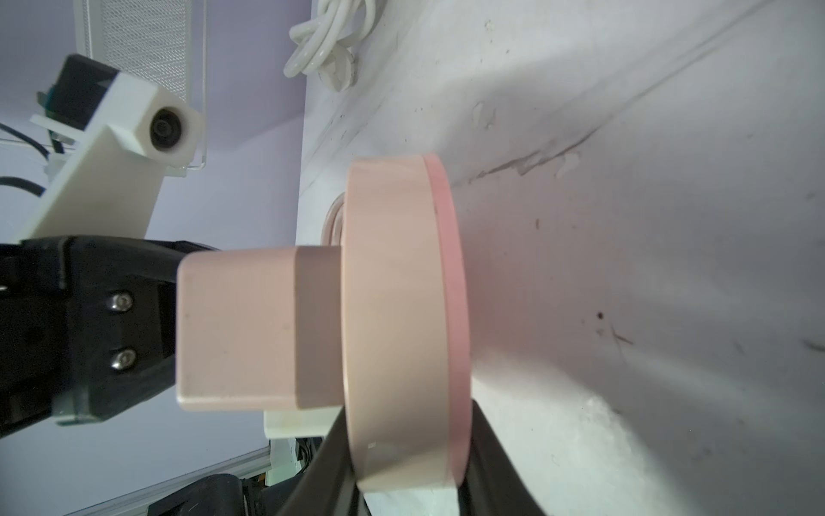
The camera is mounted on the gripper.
How far are the fingers' ends from the socket near 392,313?

I estimate 4.8 cm.

